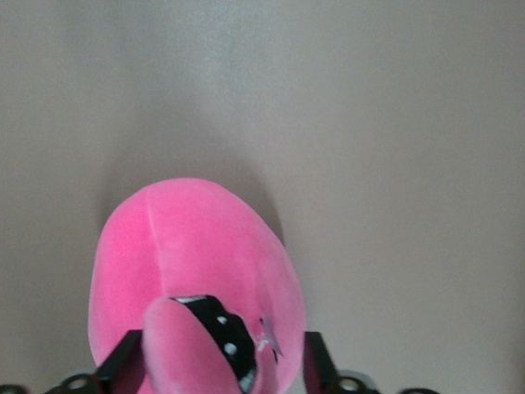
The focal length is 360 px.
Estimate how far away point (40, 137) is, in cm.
28.4
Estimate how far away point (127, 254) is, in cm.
18.9
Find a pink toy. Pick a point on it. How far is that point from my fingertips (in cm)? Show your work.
Where the fingertips would meet: at (224, 360), depth: about 16.4 cm
Pink toy: at (192, 271), depth: about 17.2 cm
Ahead = object depth - fingertip depth = 17.2 - 16.4 = 0.8 cm
Right of the fingertips: about -1.6 cm
Down from the fingertips: about -4.0 cm
Total distance = sqrt(ahead^2 + right^2 + down^2) = sqrt(0.8^2 + (-1.6)^2 + (-4.0)^2) = 4.4 cm
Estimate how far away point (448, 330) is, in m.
0.346
